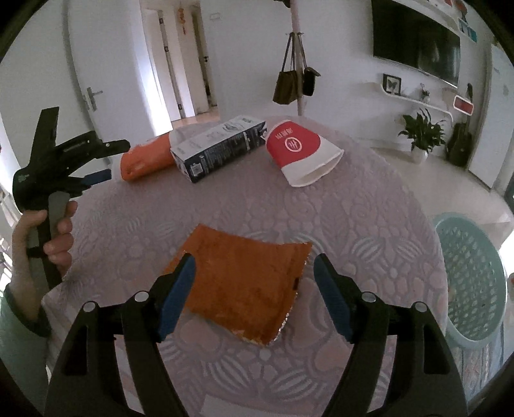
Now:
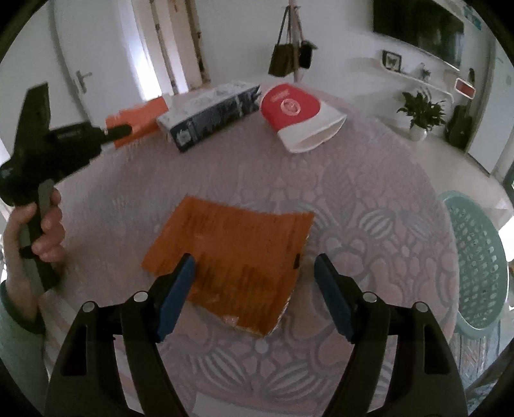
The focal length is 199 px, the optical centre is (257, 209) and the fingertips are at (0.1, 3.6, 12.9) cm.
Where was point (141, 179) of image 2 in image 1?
[157, 205]
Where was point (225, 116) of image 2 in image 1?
[234, 150]
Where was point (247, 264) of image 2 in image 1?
[253, 286]
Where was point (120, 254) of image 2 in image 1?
[137, 271]
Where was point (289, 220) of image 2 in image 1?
[290, 248]
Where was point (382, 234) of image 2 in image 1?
[372, 258]
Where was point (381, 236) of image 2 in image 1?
[371, 260]
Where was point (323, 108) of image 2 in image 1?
[322, 144]
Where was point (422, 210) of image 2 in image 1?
[411, 235]
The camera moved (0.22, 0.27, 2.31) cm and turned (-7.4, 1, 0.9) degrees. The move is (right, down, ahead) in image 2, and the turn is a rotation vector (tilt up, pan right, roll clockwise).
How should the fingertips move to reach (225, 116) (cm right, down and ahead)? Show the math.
Same point in image 1: (234, 150)
Lens distortion: small
Corrected for the turn = (234, 150) rotated by (7.4, -1, -0.9) degrees = (228, 121)
Parallax in y = 121 - 116 = 5 px, too small to triangulate
Depth by eye ≈ 21.9 cm
Right of the camera ≈ -3.9 cm
Down from the camera ≈ -11.2 cm
Offset = (right, down, depth) - fingertips = (-3.9, -11.2, 21.9) - (0.1, 3.6, 12.9) = (-4.0, -14.8, 9.0) cm
Is that point where the fingertips would close? no
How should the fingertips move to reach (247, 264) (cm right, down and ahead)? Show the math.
Same point in image 1: (253, 286)
Lens distortion: small
Corrected for the turn = (253, 286) rotated by (7.4, -1, -0.9) degrees = (251, 258)
Parallax in y = 258 - 264 = -6 px, too small to triangulate
Depth by eye ≈ 12.2 cm
Right of the camera = (x - centre x) × depth / focal length = (247 - 257) × 12.2 / 199 = -0.6 cm
Down from the camera = (y - centre y) × depth / focal length = (264 - 209) × 12.2 / 199 = 3.4 cm
Offset = (right, down, depth) - fingertips = (-0.6, 3.4, 12.2) - (0.1, 3.6, 12.9) = (-0.7, -0.2, -0.7) cm
Is that point where the fingertips would close? yes
